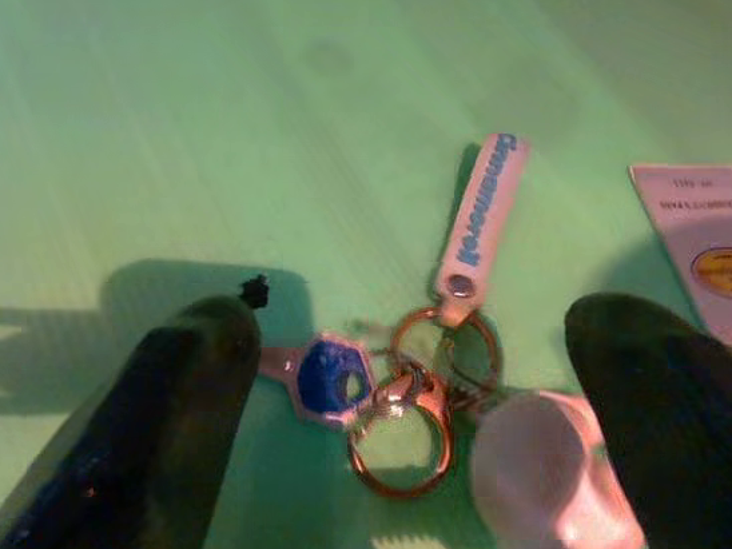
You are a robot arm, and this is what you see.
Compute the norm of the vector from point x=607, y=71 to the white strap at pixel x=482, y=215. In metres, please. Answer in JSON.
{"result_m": 0.133}

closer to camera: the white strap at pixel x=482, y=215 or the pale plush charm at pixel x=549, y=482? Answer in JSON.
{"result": "pale plush charm"}

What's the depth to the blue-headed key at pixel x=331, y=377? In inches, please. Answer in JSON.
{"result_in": 5.6}

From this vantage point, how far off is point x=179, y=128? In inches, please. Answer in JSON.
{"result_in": 6.9}

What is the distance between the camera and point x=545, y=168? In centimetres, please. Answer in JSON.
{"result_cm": 20.8}

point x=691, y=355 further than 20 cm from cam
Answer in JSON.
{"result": false}

